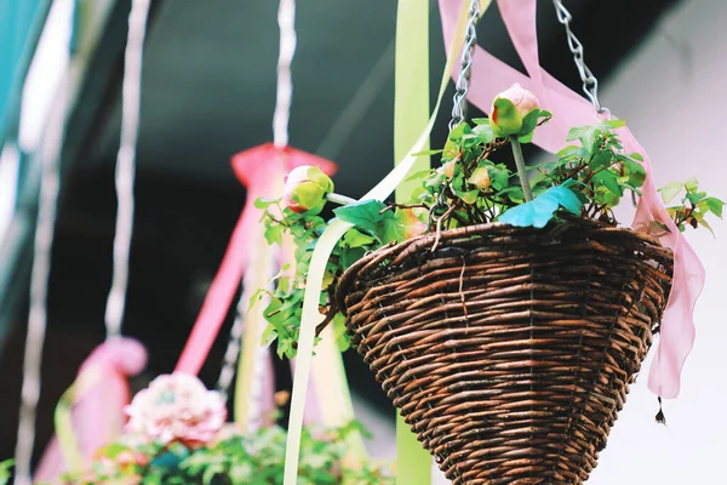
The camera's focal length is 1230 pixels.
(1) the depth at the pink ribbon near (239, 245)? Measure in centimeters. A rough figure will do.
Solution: about 168 centimeters
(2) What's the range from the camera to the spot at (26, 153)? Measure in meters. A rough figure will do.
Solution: about 1.72 meters
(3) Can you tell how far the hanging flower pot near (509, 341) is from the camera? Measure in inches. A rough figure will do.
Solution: about 35 inches
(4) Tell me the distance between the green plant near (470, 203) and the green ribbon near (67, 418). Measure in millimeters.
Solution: about 913 millimeters
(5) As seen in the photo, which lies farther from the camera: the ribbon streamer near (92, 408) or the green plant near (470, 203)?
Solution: the ribbon streamer
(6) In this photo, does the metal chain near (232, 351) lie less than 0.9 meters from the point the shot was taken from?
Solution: no
